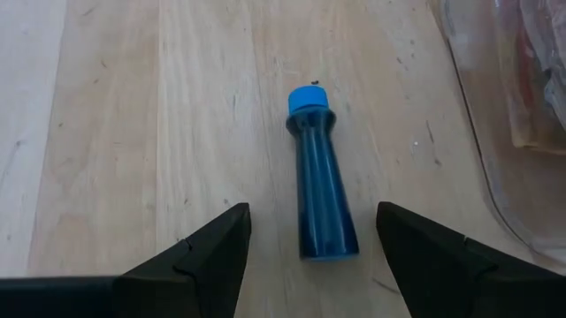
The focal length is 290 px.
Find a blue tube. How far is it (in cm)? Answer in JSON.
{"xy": [327, 232], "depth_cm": 9.3}
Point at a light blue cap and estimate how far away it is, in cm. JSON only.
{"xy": [309, 95], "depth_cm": 11.0}
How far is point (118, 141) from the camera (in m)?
0.12
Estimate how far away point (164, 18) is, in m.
0.14
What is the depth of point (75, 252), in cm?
10.5
